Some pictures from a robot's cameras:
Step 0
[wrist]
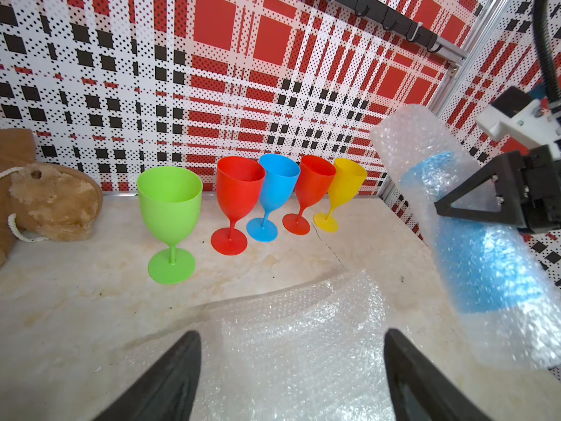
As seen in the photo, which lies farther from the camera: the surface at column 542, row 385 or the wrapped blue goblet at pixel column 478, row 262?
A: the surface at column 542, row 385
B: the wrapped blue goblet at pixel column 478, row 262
A
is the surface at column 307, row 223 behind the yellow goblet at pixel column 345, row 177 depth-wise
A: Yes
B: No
A
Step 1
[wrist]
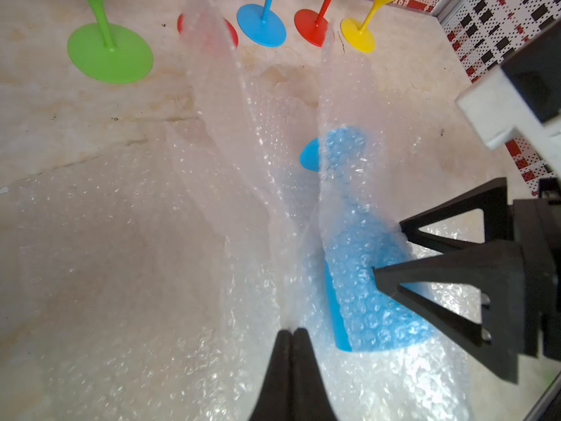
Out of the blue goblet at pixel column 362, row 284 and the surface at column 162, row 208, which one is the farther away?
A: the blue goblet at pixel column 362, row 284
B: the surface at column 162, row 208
B
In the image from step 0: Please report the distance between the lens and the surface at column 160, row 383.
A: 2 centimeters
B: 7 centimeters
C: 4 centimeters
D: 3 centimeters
B
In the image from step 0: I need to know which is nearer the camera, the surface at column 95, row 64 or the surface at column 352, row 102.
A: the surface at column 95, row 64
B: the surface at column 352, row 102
A
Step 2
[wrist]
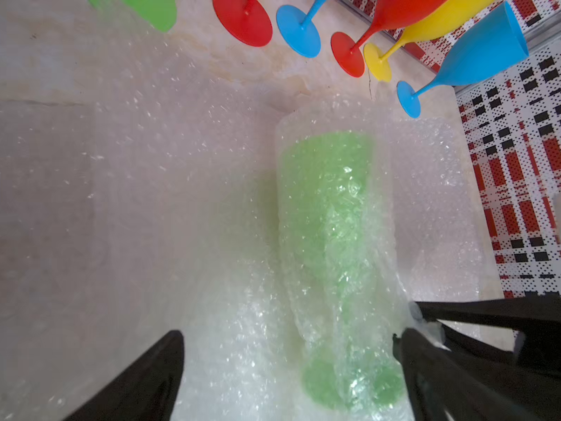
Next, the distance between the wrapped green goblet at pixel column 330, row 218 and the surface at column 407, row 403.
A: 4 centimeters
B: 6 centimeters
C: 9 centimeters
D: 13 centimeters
D
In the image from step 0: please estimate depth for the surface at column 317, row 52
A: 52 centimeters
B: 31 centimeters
A
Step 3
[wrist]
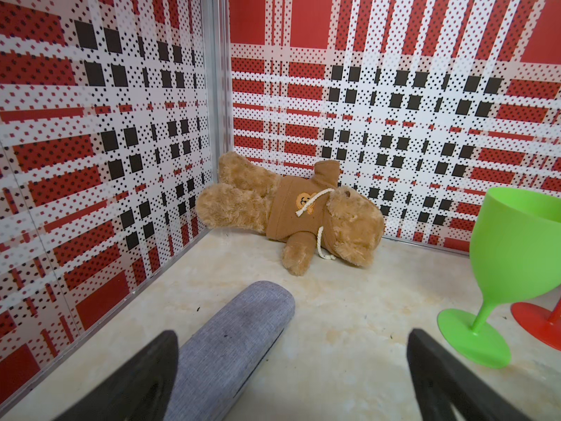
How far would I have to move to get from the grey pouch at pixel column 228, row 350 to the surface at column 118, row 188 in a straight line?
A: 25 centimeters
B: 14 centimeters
A
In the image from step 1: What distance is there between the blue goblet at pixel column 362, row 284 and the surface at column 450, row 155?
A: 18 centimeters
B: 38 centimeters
B
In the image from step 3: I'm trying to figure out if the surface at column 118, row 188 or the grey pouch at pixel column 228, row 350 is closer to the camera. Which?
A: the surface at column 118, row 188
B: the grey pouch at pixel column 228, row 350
B
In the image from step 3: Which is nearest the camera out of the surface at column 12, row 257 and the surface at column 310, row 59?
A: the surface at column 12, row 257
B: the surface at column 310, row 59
A
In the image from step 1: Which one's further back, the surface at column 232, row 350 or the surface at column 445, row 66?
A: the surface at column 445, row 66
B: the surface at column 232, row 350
A
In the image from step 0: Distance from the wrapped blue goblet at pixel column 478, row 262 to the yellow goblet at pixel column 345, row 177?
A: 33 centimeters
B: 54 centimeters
A
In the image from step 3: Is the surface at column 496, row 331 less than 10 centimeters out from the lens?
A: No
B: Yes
A
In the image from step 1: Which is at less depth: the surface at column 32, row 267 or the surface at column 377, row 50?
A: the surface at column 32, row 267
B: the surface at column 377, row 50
A
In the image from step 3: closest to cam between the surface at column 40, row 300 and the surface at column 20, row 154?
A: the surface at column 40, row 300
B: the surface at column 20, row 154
B
